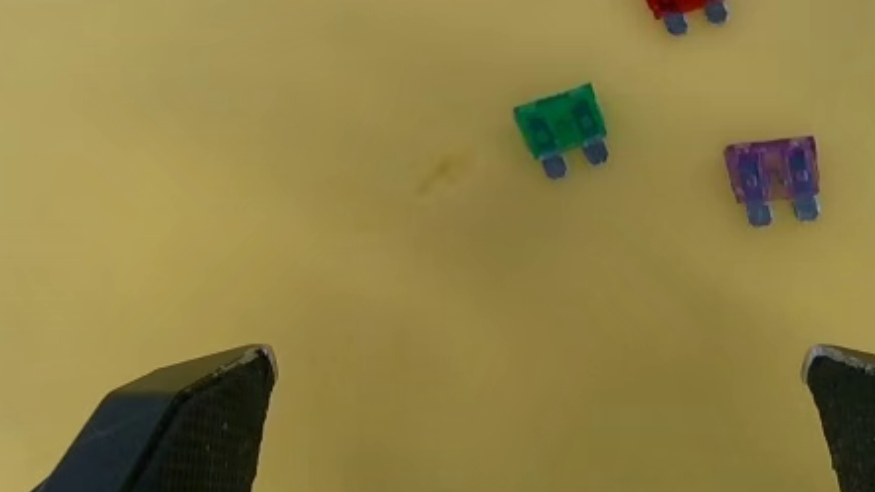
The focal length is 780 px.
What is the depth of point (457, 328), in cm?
16.1
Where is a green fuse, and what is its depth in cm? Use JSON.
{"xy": [561, 123], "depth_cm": 17.7}
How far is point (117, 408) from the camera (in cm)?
7.2
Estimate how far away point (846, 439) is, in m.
0.094
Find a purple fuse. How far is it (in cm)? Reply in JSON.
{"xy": [767, 168], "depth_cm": 16.8}
